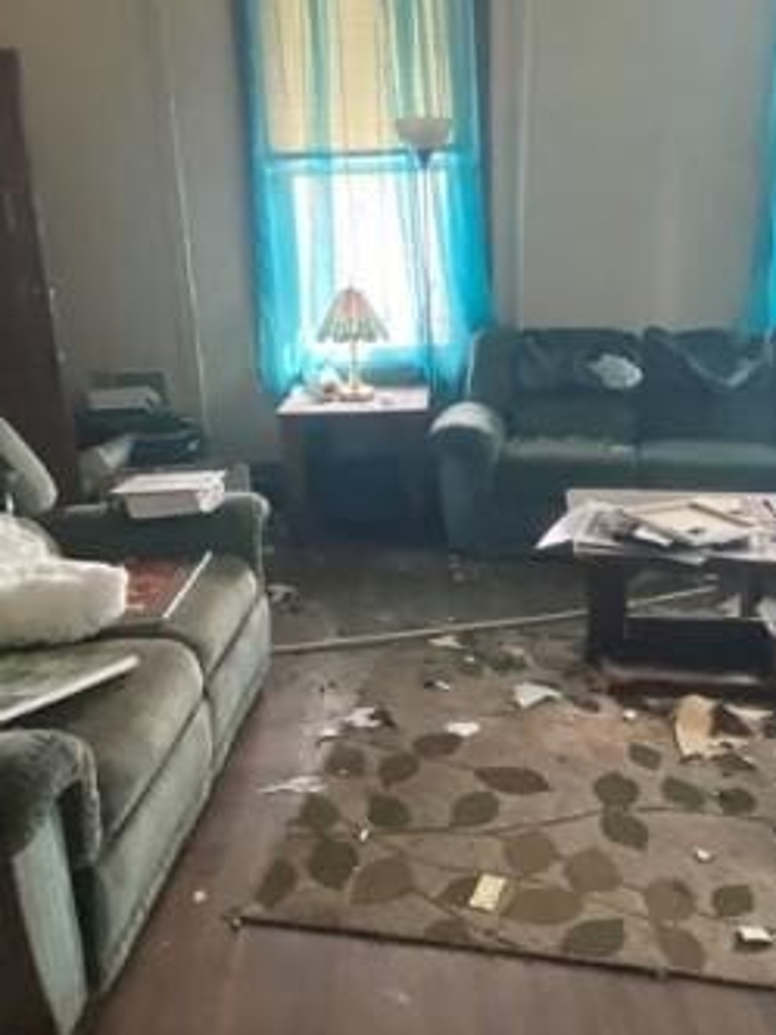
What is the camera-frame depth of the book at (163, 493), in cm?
278.1
